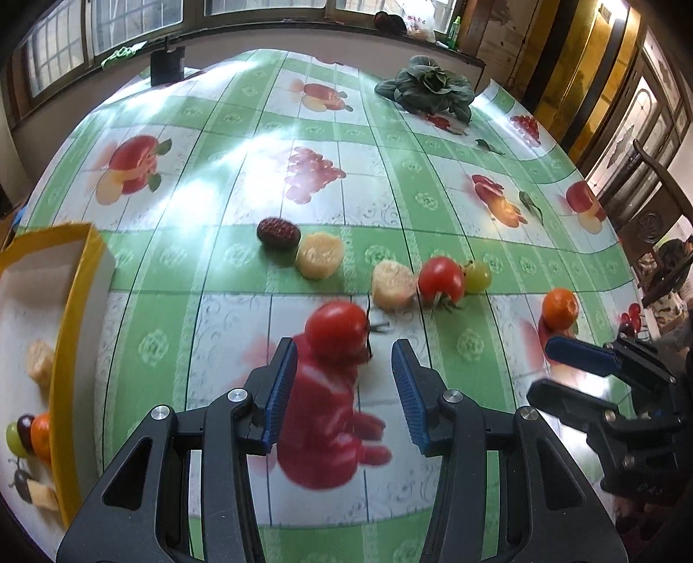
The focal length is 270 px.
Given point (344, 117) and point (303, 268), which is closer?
point (303, 268)

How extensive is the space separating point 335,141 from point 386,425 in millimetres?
273

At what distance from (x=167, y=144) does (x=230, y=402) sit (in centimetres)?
26.9

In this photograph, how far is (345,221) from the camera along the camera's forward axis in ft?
0.66

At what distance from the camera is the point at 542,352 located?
0.16 meters

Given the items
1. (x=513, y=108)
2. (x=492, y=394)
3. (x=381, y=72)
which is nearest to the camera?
(x=492, y=394)

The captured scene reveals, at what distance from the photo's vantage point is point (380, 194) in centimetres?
22.5

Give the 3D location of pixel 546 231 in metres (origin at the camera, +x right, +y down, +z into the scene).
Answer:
(0.247, -0.062, 0.252)

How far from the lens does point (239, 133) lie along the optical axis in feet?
0.81

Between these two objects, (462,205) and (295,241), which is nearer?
(295,241)

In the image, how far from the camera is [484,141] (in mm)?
340

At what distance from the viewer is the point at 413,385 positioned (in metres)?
0.09

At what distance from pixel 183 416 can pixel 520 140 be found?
567 mm

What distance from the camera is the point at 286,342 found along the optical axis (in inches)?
4.40

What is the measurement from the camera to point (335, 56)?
2.741 feet

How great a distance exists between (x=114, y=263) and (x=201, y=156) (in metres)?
0.14

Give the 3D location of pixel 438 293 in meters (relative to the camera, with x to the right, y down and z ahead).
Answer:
(0.056, 0.006, 0.150)

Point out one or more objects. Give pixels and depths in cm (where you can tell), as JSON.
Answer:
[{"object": "red tomato", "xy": [337, 330], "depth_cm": 13.0}, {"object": "yellow-rimmed tray", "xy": [76, 329]}, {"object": "dark date", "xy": [278, 233], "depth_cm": 16.7}, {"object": "orange", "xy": [560, 308], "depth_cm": 16.0}, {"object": "leafy green vegetable", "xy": [429, 89], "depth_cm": 33.6}, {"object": "small black pot", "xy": [167, 65]}]
